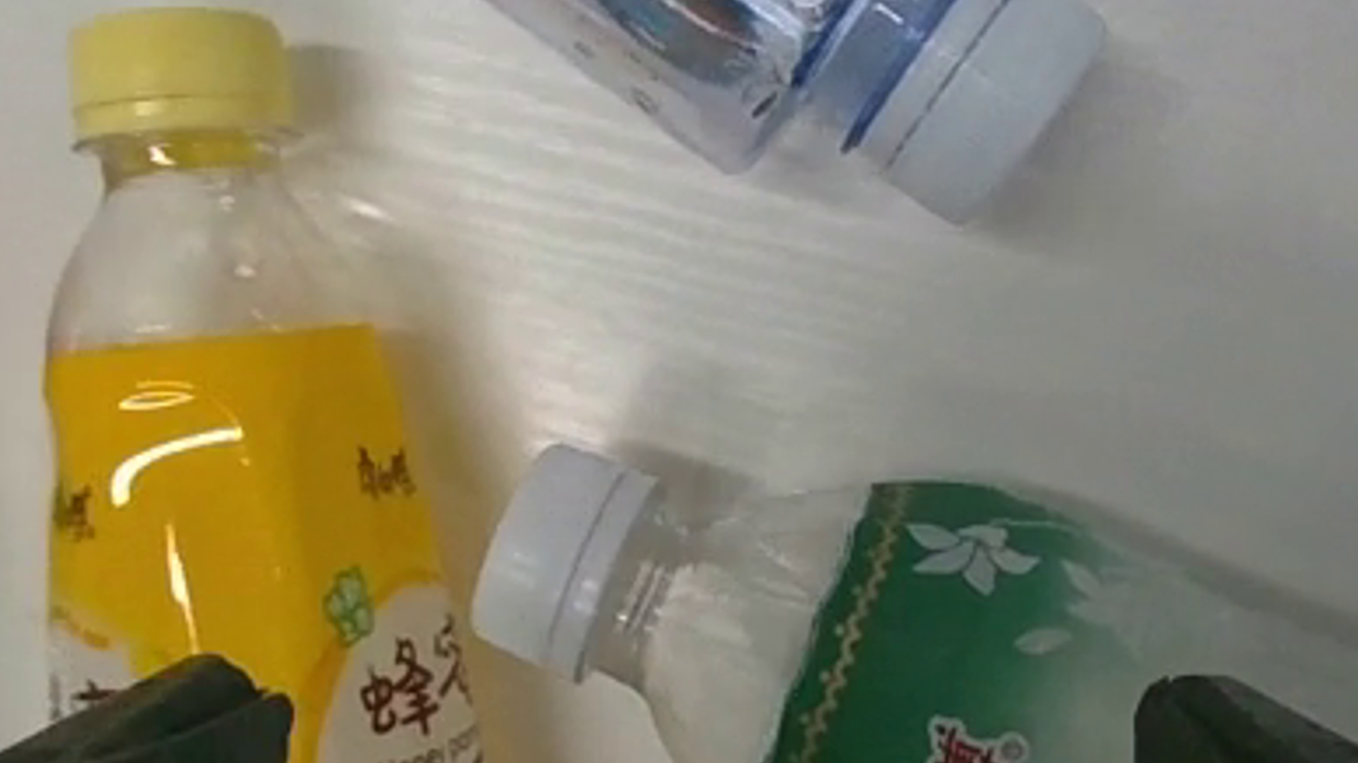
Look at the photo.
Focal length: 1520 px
(1) What would you say the width of the white cap at 579,502 is? (in inches)
Solution: That'd be about 0.7 inches.
(2) What would you say the width of the yellow cap at 176,71 is? (in inches)
Solution: That'd be about 0.7 inches.
(3) What's the physical length of the yellow cap at 176,71? (in inches)
Solution: Estimated 1.1 inches.
(4) What's your best estimate of how long the white cap at 579,502 is? (in inches)
Solution: Estimated 1.1 inches.
(5) Straight-line distance, the yellow cap at 176,71 to the white cap at 579,502? (in inches)
Solution: 3.2 inches
(6) From where this photo was taken, how far away is the white cap at 579,502? (in inches)
Solution: I'd say 7.9 inches.
